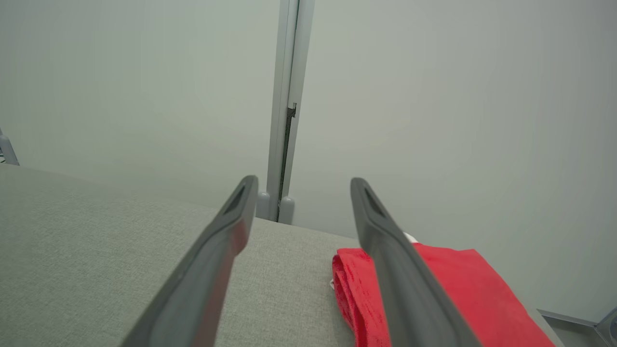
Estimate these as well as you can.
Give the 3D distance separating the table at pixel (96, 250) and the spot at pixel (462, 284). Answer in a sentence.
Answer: The table at pixel (96, 250) and the spot at pixel (462, 284) sit about 42.1cm from each other.
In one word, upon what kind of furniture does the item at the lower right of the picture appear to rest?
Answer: Table
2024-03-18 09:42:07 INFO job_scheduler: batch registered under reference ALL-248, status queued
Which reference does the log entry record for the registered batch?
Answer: The log entry records the reference ALL-248.
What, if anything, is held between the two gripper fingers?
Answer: Nothing is held
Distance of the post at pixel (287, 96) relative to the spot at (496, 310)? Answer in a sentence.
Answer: The distance of the spot at (496, 310) from the post at pixel (287, 96) is about 52.3cm.
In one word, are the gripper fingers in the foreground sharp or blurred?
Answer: Blurred
